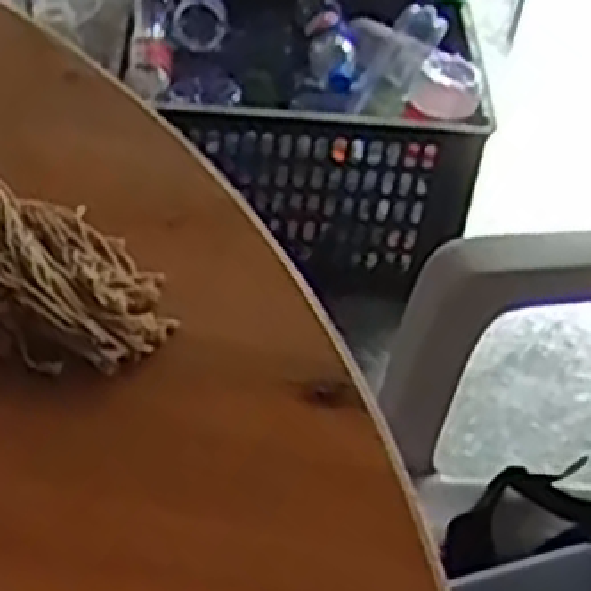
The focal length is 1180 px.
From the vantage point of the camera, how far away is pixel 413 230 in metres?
1.552

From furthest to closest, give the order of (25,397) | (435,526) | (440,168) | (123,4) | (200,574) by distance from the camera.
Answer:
(123,4) > (440,168) > (435,526) > (25,397) > (200,574)

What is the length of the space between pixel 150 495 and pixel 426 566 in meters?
0.103

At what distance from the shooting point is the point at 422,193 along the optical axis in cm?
151.2

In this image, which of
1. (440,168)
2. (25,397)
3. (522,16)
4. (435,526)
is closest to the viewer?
(25,397)

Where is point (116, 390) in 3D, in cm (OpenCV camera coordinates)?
(-7.2, 3.9, 47.2)

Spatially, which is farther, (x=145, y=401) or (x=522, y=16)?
(x=522, y=16)

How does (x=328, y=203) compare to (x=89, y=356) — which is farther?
(x=328, y=203)

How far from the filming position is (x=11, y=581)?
40.1 centimetres

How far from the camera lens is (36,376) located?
1.542 ft

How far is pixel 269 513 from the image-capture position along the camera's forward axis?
43.6 centimetres

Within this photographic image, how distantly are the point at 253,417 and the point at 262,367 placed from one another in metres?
0.032

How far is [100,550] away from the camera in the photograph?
41.7cm

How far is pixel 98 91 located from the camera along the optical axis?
25.06 inches

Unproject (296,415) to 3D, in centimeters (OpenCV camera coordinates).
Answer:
(0.0, 4.8, 47.2)

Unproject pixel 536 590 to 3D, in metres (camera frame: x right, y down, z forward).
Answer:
(0.166, 0.204, 0.843)

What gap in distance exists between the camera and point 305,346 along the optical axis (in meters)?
0.507

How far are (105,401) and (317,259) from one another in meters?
1.167

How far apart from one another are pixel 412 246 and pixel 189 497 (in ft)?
3.790

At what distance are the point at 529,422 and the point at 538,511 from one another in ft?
2.159

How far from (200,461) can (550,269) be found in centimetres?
42.6

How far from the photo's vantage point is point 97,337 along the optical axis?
47.9cm
